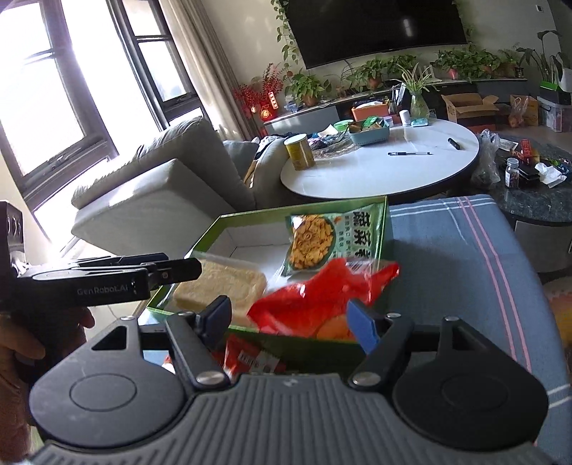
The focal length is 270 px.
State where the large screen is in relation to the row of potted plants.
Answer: The large screen is above the row of potted plants.
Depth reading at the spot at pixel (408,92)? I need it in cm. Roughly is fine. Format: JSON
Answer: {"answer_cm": 101}
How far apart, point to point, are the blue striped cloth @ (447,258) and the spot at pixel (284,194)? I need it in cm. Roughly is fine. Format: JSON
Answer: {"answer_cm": 74}
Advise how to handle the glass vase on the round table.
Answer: Grip gently and keep it upright.
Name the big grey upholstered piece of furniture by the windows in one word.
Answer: Sofa
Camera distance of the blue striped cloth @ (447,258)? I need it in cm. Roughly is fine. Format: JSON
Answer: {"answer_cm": 28}
